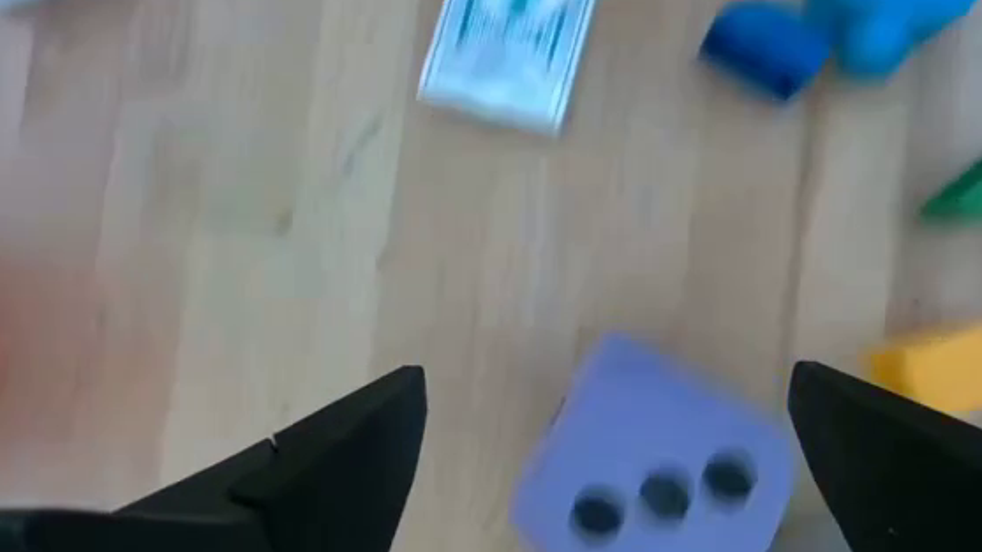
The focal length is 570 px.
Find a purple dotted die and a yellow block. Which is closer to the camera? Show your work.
Purple dotted die: at (654, 489), depth: about 18.0 cm
Yellow block: at (956, 371), depth: about 22.7 cm
Compare the depths: 18.0 < 22.7
Closer to the camera: purple dotted die
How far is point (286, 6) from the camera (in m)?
0.275
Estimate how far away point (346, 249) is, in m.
0.268
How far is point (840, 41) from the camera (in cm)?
25.5
